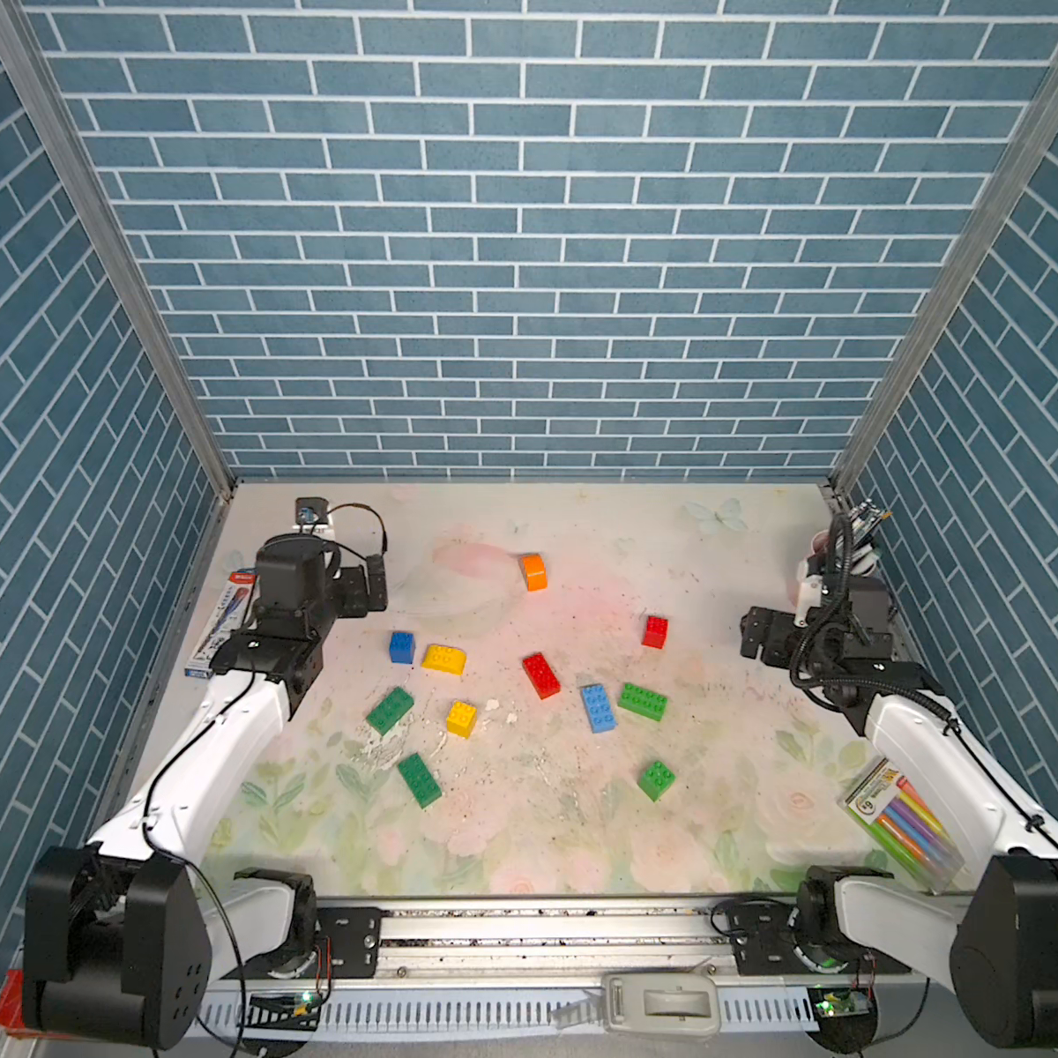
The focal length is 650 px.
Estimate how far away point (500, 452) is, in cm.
122.3
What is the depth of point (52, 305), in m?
0.802
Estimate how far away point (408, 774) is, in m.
0.869
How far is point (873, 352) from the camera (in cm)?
105.9
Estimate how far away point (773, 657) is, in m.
0.791
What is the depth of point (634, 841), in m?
0.833
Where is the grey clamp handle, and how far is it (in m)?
(628, 1003), 0.694 m
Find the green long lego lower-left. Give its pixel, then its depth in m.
(414, 771), 0.873 m
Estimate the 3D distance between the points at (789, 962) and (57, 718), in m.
0.919
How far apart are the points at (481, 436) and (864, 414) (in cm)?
68.9
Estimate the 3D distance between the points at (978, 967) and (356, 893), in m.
0.632
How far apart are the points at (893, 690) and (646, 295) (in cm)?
65.4
